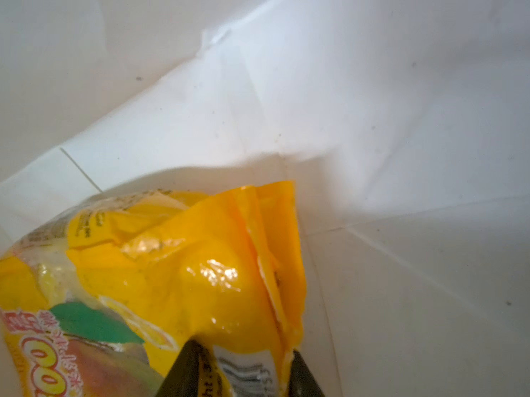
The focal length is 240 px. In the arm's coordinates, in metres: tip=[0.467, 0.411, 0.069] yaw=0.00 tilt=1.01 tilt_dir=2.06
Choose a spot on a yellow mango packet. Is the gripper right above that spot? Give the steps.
Yellow mango packet: at (201, 274)
Where the gripper would land: (244, 353)
Offset right in the image ≈ 0.006 m (measured parallel to the ground, though from here the point appears left of the landing spot)
Offset up in the image ≈ 0.024 m
Image right, in the arm's axes = (cos(yaw), sin(yaw)) = (cos(0.00), sin(0.00)) = (1.000, 0.000)
Image up, in the arm's axes = (-sin(yaw), cos(yaw)) = (0.000, 1.000)
Move = offset right · image right + offset up · image up = 0.006 · (1.000, 0.000) + 0.024 · (0.000, 1.000) = (0.006, 0.024) m
Target = tip + move = (0.467, 0.411) + (0.006, 0.024) = (0.473, 0.435) m
Length of the move = √(0.006² + 0.024²) = 0.025 m
Lined up (within 0.02 m)? 0.025 ≥ 0.02, so no
